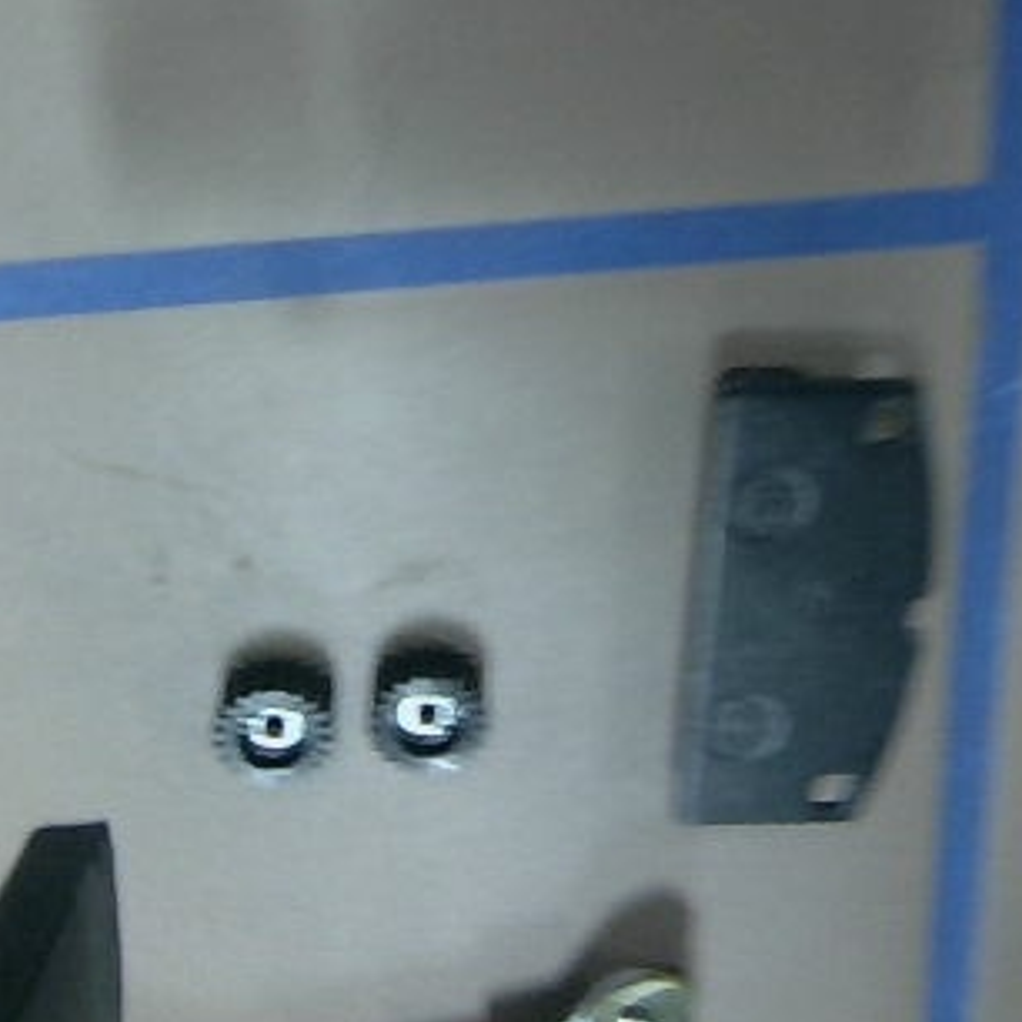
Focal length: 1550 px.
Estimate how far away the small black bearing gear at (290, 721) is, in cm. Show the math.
Physical size ≈ 2.1 cm
Edge pixels: (215, 721), (332, 721)
Apparent size = 332 - 215 = 117 px
Distance = focal length · physical size / apparent size = 1550 · 2.1 / 117 = 27.8 cm
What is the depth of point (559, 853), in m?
0.30
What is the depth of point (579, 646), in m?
0.28
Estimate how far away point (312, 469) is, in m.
0.27
